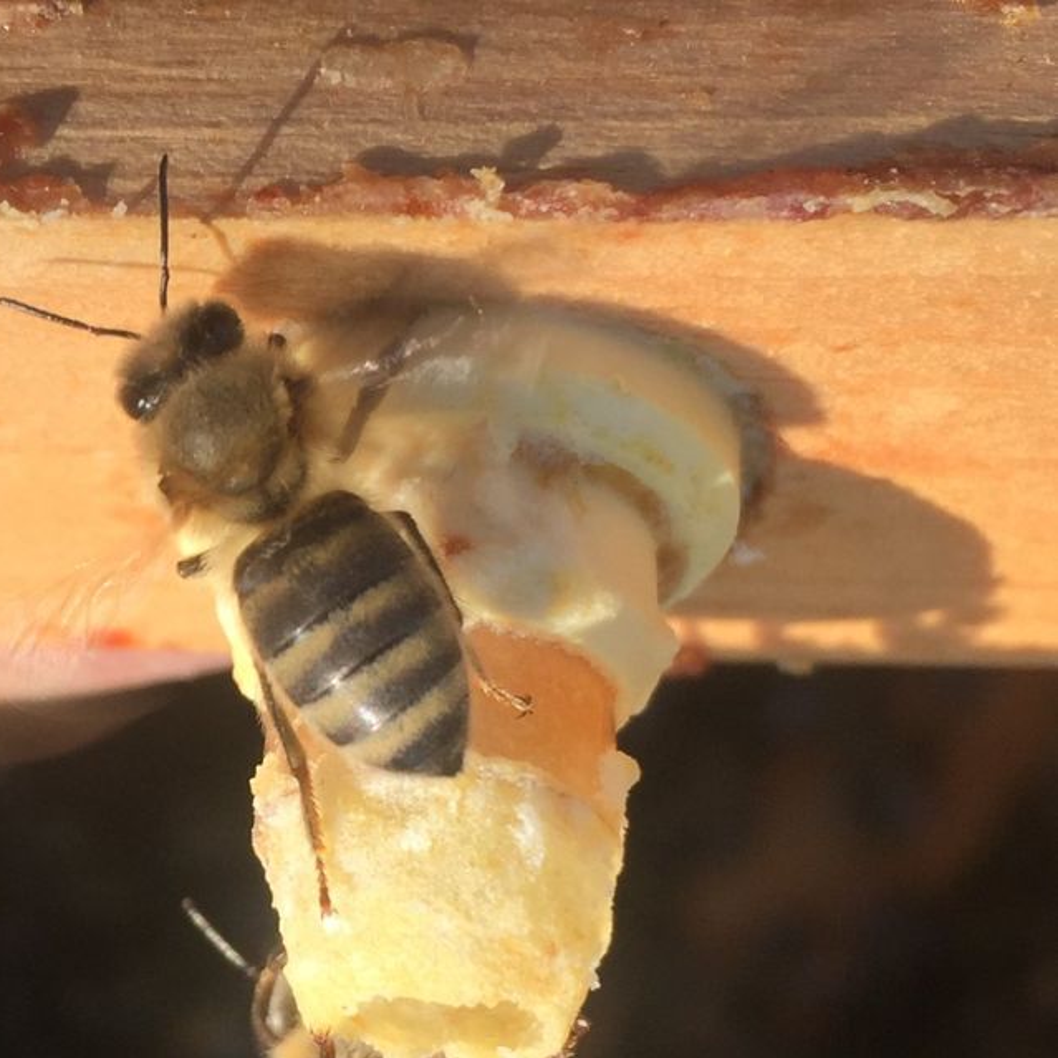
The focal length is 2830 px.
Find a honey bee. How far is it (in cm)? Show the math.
Location: (300, 547)
Edge pixels: (161, 163), (426, 772)
Span in the image = √((426 - 161)² + (772 - 163)²) = 664 px
Physical span ≈ 1.8 cm
Depth = focal length · physical span / span in the image = 2830 · 1.8 / 664 = 7.7 cm
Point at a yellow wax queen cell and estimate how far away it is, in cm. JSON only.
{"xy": [457, 649], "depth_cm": 7.5}
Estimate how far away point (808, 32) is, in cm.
6.7
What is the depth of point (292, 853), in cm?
7.4
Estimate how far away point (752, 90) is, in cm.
6.7
